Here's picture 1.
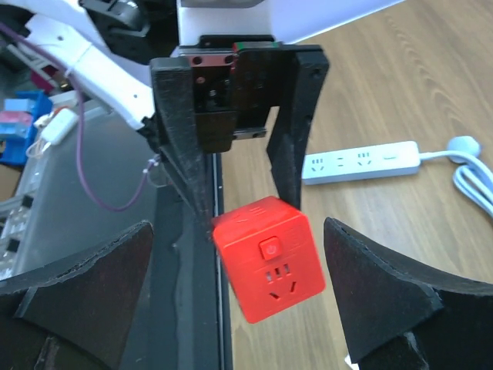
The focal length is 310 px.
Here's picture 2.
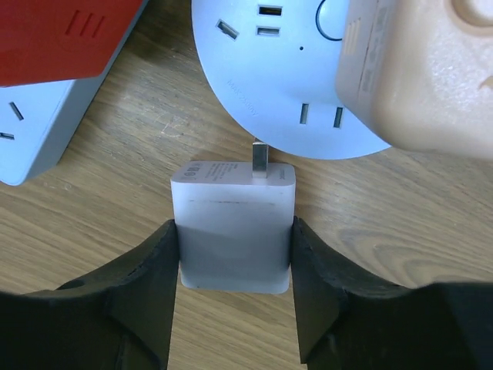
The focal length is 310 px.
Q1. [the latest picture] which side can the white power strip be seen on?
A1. left

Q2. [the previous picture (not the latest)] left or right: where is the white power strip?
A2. right

